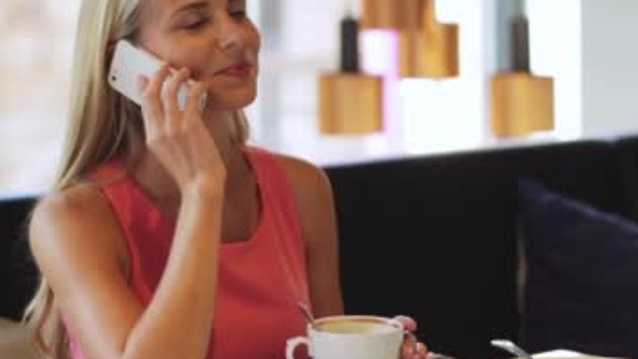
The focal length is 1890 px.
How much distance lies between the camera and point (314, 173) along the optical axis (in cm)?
268

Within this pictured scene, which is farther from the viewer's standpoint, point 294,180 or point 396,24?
point 396,24

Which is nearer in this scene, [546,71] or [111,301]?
[111,301]

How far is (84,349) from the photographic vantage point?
224 cm

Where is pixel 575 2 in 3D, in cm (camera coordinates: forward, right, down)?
(610, 83, -57)

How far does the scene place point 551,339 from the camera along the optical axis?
350 cm

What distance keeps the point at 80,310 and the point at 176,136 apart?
24 centimetres

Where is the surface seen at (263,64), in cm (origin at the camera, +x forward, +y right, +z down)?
(634, -19, -39)

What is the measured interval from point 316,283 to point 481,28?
4.16 metres

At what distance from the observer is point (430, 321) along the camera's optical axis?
344 centimetres

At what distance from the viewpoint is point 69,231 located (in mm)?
2294

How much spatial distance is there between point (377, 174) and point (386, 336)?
1198 millimetres

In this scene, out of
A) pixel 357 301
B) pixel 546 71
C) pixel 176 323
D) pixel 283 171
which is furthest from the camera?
pixel 546 71

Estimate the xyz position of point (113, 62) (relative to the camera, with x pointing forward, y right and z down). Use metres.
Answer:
(2.38, -0.26, -0.15)

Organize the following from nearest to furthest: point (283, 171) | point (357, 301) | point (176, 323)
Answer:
point (176, 323) → point (283, 171) → point (357, 301)

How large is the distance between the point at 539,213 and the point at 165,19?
4.36ft

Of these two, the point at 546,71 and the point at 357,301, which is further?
the point at 546,71

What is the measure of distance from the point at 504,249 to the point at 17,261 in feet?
3.64

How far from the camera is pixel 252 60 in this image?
7.81 feet

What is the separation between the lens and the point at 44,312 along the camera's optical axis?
2.45 metres

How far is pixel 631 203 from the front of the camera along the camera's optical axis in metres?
3.88

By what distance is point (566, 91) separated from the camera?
609 centimetres

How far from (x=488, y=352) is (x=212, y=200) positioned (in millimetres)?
1355
